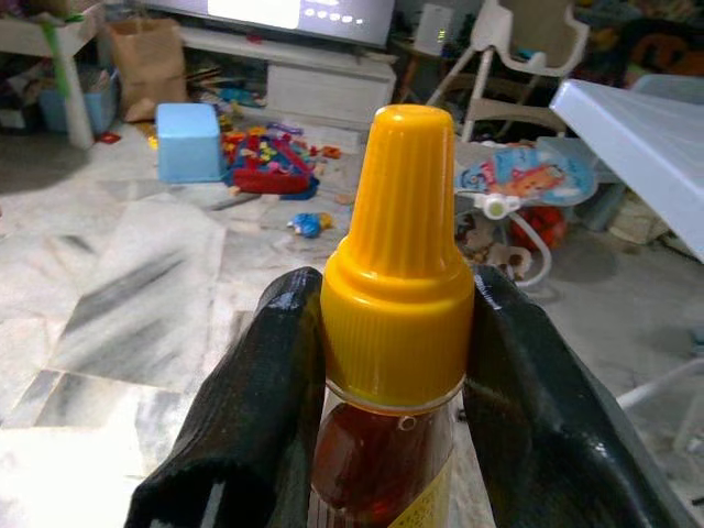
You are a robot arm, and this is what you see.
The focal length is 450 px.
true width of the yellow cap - 0.9 in
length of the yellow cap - 2.0 in
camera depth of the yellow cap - 2.8 in
